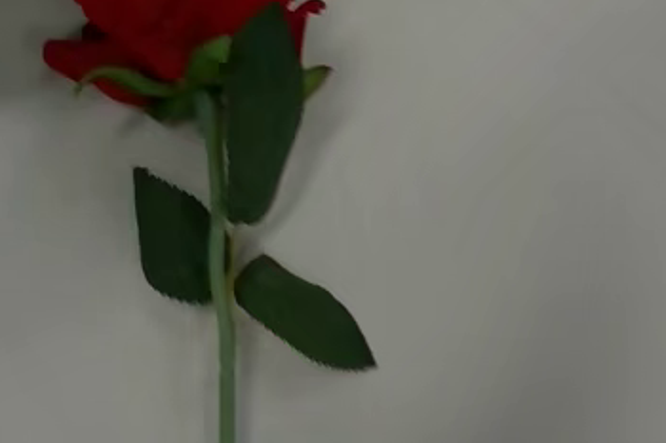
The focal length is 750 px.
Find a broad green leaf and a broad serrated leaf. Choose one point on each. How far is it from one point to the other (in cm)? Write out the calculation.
Broad green leaf: at (265, 96), depth ≈ 23.5 cm
Broad serrated leaf: at (172, 231), depth ≈ 25.7 cm
Difference in the image plane ≈ 5.4 cm
Depth difference = 25.7 − 23.5 = 2.2 cm
Straight-line distance = √(difference in the image plane² + depth difference²) = √(5.4² + 2.2²) = 5.8 cm
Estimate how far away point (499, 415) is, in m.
0.280
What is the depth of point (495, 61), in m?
0.316
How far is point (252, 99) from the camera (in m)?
0.234
